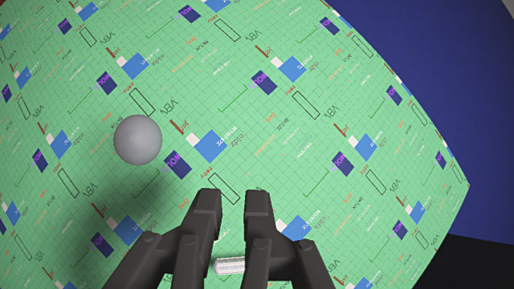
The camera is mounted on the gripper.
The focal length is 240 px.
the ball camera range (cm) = 22
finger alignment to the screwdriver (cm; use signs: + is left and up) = [+2, -16]
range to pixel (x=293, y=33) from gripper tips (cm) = 29
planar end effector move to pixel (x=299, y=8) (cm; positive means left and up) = [-7, +13]
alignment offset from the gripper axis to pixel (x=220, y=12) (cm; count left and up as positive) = [+4, +12]
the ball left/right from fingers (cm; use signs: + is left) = +11
